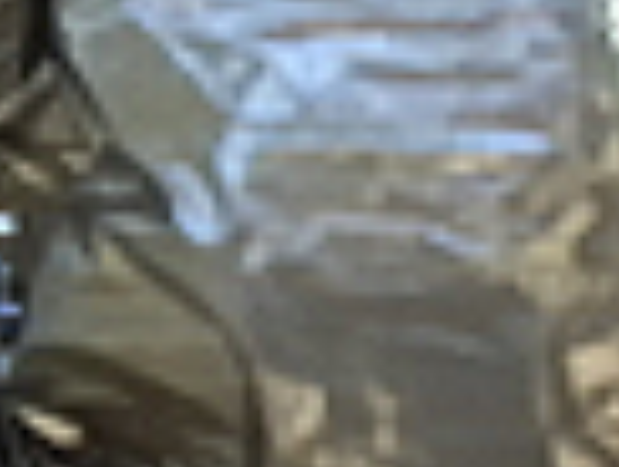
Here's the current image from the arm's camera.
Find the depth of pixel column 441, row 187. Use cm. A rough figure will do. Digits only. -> 12
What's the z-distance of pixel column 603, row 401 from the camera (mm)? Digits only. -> 120
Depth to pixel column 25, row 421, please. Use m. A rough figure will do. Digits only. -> 0.13
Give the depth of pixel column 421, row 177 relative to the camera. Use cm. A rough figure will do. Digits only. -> 12
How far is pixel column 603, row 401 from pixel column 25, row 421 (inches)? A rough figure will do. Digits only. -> 3
